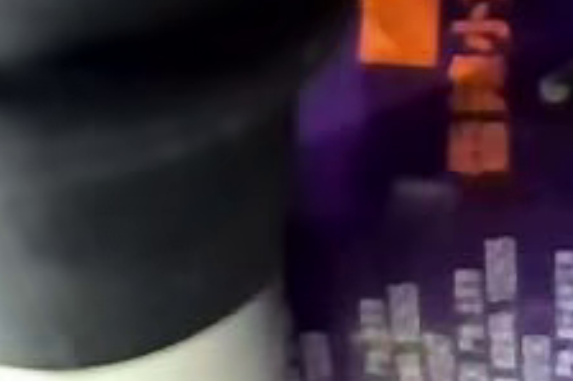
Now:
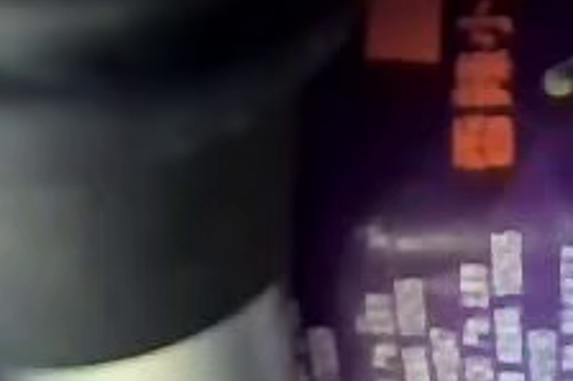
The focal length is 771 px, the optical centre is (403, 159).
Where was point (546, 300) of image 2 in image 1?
moved
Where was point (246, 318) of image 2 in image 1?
on the gripper
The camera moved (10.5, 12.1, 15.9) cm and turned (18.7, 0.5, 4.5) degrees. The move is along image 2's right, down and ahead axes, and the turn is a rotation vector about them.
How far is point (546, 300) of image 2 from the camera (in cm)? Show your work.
Match in image 1: it moved, so can't triangulate
Depth by eye ≈ 6.7 cm
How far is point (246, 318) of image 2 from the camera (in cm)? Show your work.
Match in image 1: it moves with the camera, so can't triangulate
Depth by eye ≈ 6.3 cm
